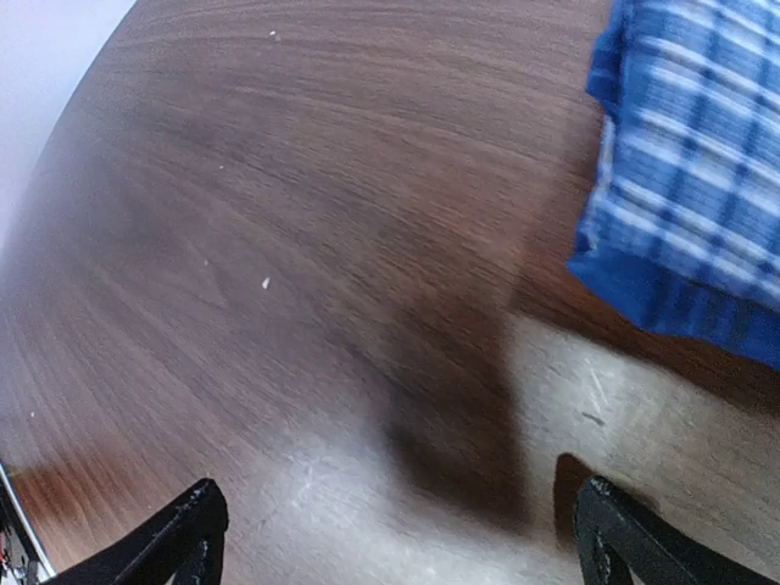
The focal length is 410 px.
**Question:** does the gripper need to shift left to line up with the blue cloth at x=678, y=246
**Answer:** No.

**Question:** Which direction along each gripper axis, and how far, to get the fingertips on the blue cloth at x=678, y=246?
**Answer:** 65 mm to the right, 63 mm up, 17 mm forward.

